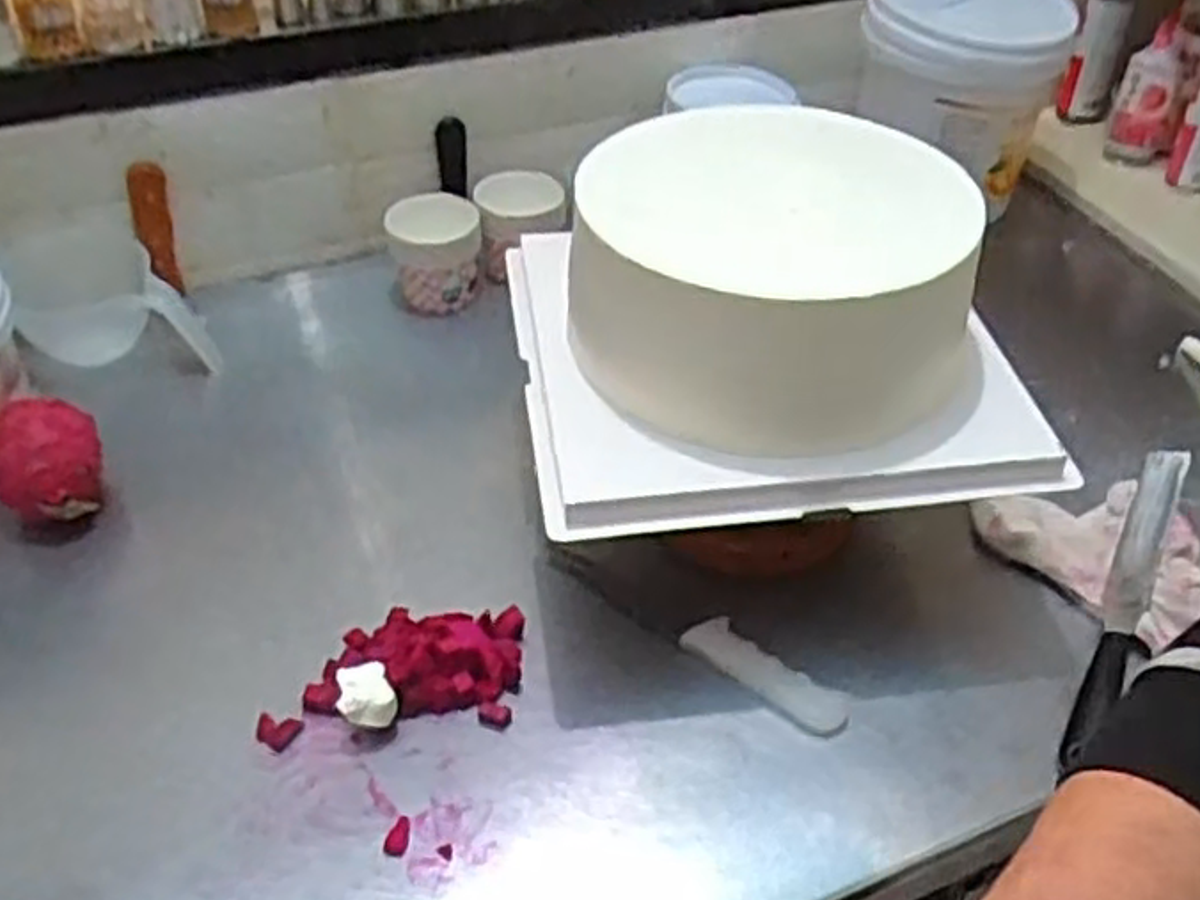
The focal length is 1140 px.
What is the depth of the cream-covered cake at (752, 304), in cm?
75.9
